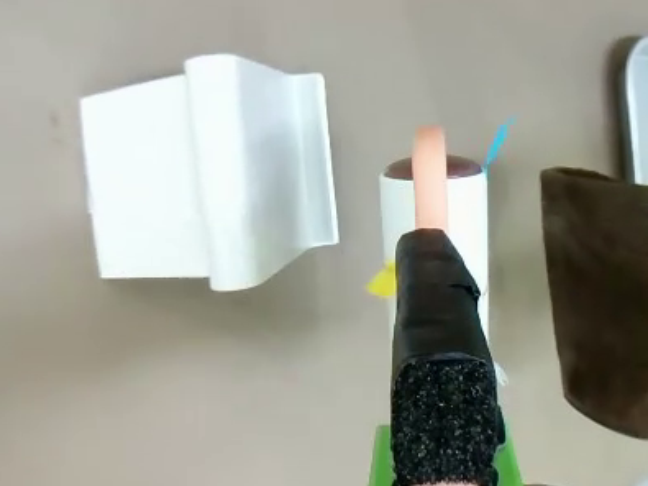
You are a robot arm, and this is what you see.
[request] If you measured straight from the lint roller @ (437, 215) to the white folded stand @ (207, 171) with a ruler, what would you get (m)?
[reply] ~0.123 metres
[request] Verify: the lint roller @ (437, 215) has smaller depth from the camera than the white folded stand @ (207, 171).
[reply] yes
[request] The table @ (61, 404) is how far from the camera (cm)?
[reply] ~32.7 centimetres
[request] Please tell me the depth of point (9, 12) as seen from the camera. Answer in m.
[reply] ~0.292 metres
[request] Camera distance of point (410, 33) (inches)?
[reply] ~15.5 inches
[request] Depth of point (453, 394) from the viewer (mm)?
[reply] ~98 millimetres
